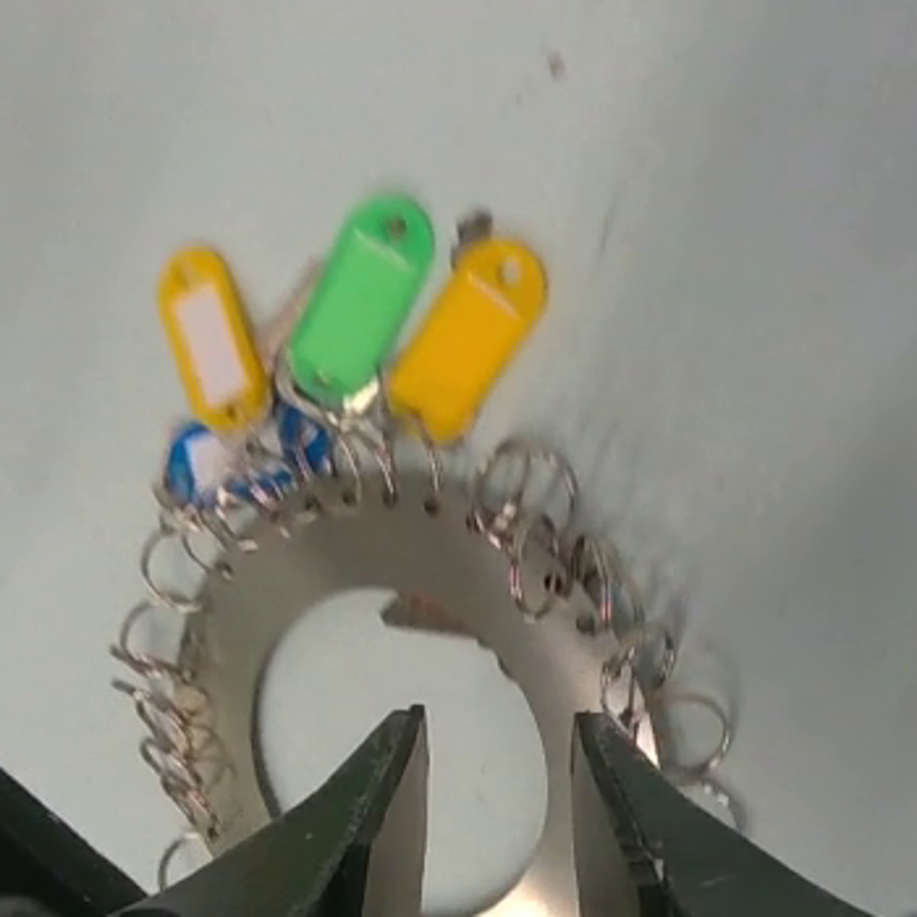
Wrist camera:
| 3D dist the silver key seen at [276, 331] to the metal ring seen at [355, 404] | 30mm |
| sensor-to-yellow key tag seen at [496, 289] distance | 223mm |
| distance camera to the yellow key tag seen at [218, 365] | 256mm |
